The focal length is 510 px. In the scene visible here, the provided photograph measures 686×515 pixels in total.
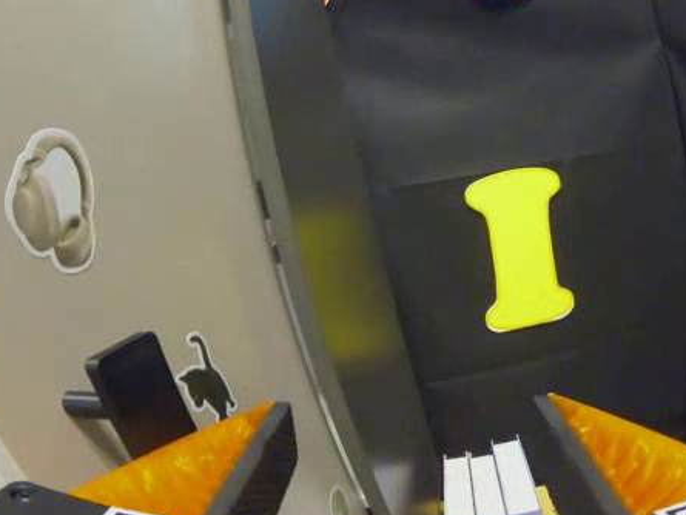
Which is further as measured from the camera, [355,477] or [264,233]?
[355,477]

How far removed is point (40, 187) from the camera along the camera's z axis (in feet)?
0.451

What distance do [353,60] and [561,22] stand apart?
1.219 feet

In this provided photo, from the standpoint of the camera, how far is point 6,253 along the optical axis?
12.0 centimetres

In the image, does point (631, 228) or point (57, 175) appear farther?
point (631, 228)

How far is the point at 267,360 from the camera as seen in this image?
286mm

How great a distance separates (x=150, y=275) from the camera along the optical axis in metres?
0.193

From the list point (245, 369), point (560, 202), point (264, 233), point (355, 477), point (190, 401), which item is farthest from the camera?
point (560, 202)

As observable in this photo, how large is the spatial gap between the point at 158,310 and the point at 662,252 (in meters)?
0.835

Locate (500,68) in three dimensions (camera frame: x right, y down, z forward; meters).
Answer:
(0.250, -0.340, 0.707)

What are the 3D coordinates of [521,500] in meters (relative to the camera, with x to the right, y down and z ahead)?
(0.169, 0.290, 0.423)

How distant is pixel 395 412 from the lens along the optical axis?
1.605 ft

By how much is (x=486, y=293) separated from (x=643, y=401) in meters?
0.435

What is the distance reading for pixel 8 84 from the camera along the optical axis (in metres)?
0.122

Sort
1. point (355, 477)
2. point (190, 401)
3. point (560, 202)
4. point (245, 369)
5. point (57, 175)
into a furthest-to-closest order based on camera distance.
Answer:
1. point (560, 202)
2. point (355, 477)
3. point (245, 369)
4. point (190, 401)
5. point (57, 175)

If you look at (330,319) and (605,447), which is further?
(330,319)

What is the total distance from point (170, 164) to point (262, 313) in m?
0.119

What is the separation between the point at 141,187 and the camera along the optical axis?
196 millimetres

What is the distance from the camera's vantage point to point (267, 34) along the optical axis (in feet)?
1.074

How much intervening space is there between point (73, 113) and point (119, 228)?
0.173 ft

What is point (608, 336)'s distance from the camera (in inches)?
30.28

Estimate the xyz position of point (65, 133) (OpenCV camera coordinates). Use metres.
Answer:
(-0.101, -0.045, 0.151)
